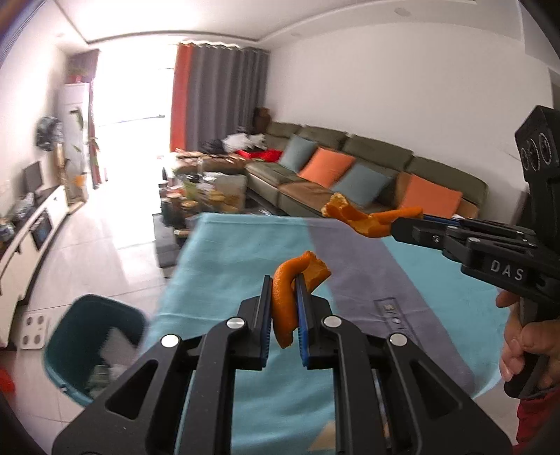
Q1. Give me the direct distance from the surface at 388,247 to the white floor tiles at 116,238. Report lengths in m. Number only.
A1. 2.063

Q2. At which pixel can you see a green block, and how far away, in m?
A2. not visible

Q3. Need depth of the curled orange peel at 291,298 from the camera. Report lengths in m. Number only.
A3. 0.105

